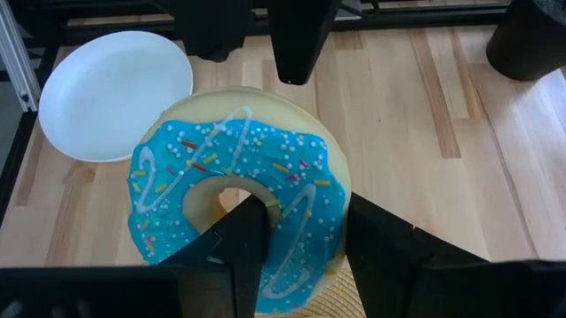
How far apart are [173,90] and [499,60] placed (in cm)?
42.4

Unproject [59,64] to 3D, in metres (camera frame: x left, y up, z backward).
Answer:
(0.294, 0.124, -0.375)

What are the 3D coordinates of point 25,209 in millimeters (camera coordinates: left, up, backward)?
(299, -58, -332)

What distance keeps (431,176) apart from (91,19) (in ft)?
1.715

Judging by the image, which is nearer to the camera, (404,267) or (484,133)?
(404,267)

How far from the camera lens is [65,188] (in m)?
0.339

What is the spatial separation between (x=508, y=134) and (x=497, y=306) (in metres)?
0.395

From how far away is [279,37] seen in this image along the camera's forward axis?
0.375 feet

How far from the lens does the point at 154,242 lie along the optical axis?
3.88 inches

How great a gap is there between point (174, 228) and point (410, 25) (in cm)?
43.9

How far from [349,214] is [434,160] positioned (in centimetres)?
28.9

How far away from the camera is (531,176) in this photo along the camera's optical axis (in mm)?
329

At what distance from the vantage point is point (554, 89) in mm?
371

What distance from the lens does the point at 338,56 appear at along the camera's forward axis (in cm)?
40.0

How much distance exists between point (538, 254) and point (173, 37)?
0.514 metres

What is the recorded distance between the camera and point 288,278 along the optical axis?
3.80 inches

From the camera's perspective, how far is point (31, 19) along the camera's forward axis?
0.376 metres

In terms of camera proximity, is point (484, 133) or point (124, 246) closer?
point (124, 246)

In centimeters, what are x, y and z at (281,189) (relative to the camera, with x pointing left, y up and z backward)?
(0.1, -0.9, -8.6)

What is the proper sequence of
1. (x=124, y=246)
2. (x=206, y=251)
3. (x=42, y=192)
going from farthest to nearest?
(x=42, y=192)
(x=124, y=246)
(x=206, y=251)

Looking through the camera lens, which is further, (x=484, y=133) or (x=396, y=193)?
(x=484, y=133)

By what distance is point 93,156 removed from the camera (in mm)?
337

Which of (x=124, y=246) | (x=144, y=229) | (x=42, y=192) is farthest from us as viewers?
(x=42, y=192)
